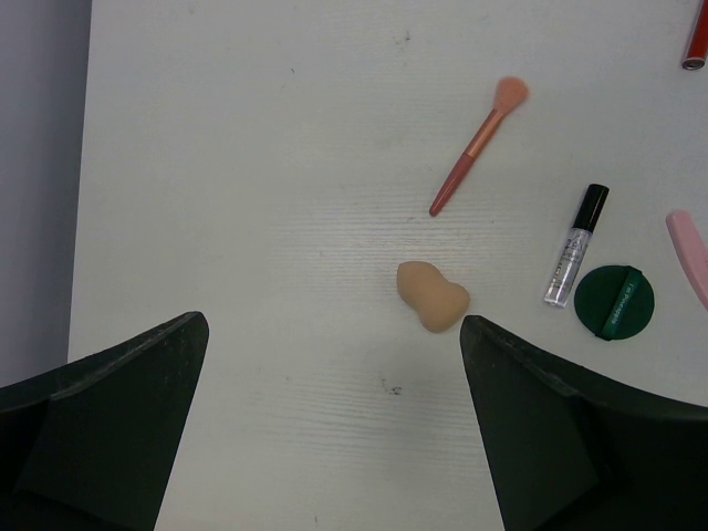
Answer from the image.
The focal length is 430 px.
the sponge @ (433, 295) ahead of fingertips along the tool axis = 92mm.
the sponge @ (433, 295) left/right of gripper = Right.
